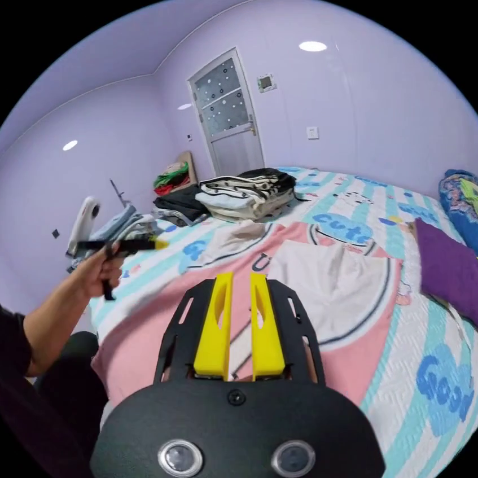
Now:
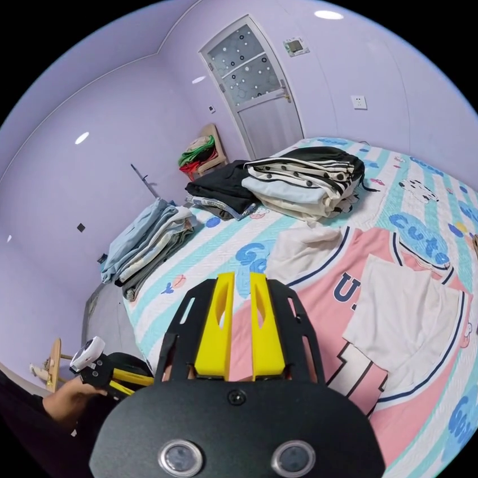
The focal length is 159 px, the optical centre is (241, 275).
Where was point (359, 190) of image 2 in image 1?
[292, 201]
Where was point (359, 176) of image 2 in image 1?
[289, 188]
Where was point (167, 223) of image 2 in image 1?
[133, 224]
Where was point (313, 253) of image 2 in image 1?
[240, 242]
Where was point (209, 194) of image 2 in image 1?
[170, 207]
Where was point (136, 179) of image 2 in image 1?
[113, 193]
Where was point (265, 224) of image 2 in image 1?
[210, 228]
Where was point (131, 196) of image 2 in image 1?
[106, 211]
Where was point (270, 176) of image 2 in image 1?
[216, 191]
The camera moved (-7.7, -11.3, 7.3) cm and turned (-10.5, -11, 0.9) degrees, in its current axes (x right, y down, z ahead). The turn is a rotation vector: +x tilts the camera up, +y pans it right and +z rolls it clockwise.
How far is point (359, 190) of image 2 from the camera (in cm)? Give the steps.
Same point in image 1: (292, 201)
Lens distortion: too large to triangulate
Depth by eye: about 36.1 cm
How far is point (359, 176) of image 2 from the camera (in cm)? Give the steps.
Same point in image 1: (289, 188)
Lens distortion: too large to triangulate
Depth by eye: about 30.6 cm
